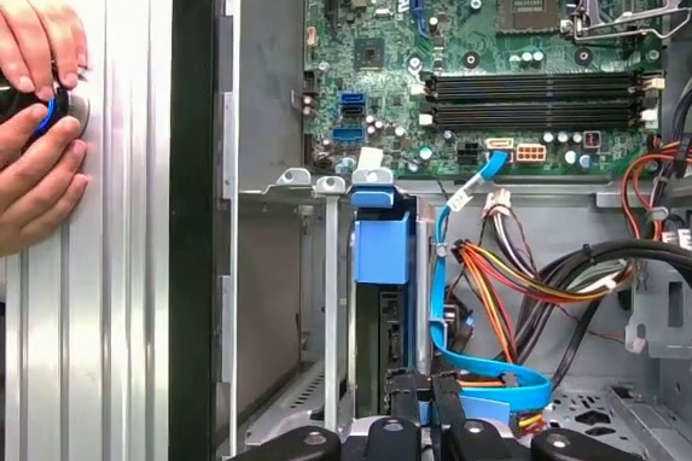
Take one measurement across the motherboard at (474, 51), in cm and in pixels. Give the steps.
Actual size ~ 24.6 cm
Edges: (304, 51), (663, 51)
Size in the image = 663 - 304 = 359 px
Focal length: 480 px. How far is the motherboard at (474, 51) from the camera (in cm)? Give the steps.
Distance from the camera = focal length * actual size / size in the image = 480 * 24.6 / 359 = 32.9 cm
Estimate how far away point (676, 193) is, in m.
0.279
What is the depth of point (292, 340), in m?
0.331
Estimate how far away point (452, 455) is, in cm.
11.0
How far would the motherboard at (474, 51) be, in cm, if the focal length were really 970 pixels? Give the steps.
Distance from the camera = focal length * actual size / size in the image = 970 * 24.6 / 359 = 66.5 cm
